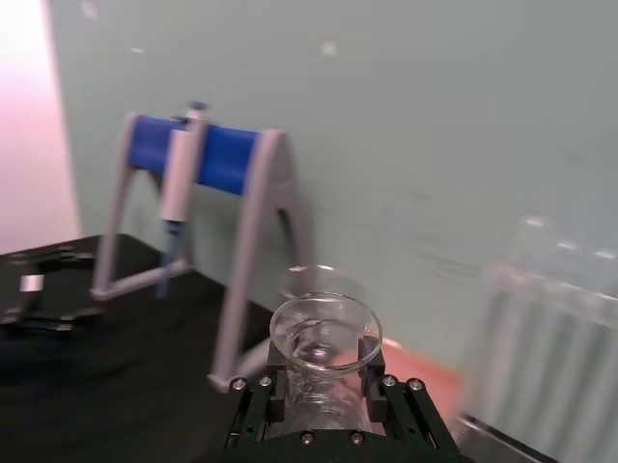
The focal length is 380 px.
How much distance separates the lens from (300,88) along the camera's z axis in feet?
1.495

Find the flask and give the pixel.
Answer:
(326, 331)

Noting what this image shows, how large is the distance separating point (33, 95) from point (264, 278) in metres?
0.771

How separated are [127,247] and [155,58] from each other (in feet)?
1.208

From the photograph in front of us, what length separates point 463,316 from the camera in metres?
0.385

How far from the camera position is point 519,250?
33.5 centimetres

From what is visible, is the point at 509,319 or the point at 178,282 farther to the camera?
the point at 178,282

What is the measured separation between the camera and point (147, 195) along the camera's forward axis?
76.5cm

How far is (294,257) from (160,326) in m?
0.217

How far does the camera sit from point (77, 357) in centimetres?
44.5

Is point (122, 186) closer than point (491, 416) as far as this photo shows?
No

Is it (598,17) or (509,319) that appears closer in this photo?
(598,17)

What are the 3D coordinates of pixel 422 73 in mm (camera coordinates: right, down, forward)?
(110, -149, 357)

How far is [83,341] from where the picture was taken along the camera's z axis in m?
0.472

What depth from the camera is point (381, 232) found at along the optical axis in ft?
1.398

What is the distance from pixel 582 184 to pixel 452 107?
0.125 metres

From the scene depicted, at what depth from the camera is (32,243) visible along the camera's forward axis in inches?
38.46

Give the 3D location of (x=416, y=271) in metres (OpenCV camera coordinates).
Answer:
(0.118, 0.043, 0.408)
